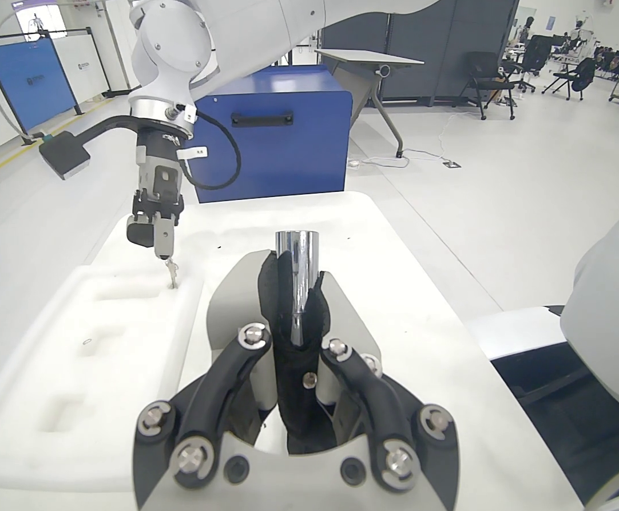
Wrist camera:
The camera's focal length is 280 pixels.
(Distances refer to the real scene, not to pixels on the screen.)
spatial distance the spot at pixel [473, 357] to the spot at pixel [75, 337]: 20.2 in.
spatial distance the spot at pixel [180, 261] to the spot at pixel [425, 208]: 70.1 in.
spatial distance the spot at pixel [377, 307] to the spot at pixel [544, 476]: 10.0 in.
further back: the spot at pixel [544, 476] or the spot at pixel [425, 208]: The spot at pixel [425, 208].
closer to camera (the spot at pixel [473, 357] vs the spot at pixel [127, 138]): The spot at pixel [473, 357].
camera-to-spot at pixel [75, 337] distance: 12.6 in.
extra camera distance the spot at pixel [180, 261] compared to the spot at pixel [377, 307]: 3.3 in.
